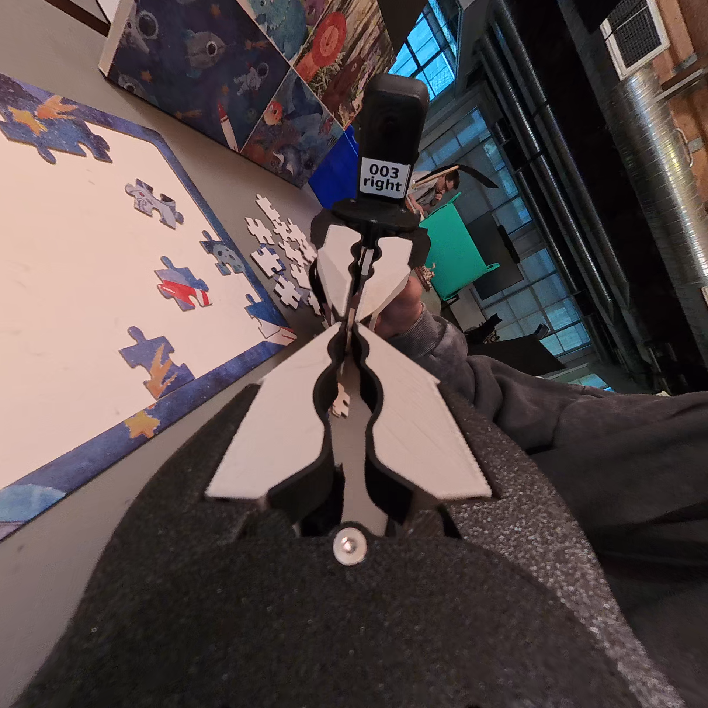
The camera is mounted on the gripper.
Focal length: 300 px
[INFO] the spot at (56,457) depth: 11.8 centimeters.
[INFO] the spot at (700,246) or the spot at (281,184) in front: The spot at (281,184).
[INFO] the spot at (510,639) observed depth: 4.2 centimeters.
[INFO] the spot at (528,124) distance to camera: 470.0 centimeters.
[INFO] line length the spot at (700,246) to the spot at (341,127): 403.3 centimeters.
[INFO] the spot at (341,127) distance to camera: 45.1 centimeters.
